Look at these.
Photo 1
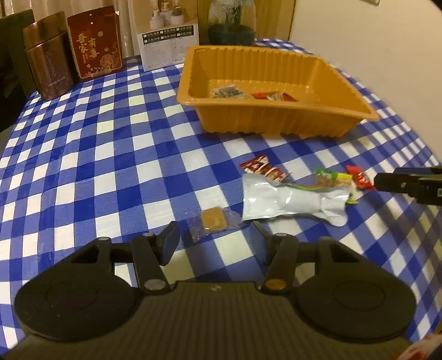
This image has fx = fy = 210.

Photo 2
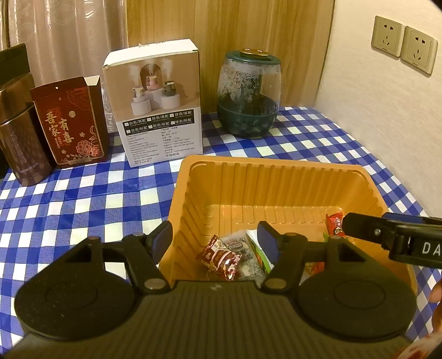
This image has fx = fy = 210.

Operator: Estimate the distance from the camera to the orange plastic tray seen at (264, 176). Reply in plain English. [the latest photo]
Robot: The orange plastic tray seen at (264, 176) appears at a camera distance of 0.265 m.
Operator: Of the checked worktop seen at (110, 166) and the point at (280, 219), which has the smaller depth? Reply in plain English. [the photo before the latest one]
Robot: Of the point at (280, 219) and the checked worktop seen at (110, 166), the one nearer the lens is the point at (280, 219).
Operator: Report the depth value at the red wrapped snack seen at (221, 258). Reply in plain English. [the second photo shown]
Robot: The distance from the camera to the red wrapped snack seen at (221, 258) is 0.194 m.
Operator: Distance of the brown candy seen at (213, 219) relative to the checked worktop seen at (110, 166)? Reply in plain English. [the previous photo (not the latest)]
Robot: distance from the checked worktop seen at (110, 166) to the brown candy seen at (213, 219) is roughly 0.145 m
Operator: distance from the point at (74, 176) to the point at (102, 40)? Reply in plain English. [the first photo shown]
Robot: Going straight from the point at (74, 176) to the point at (102, 40) covers 0.319 m.
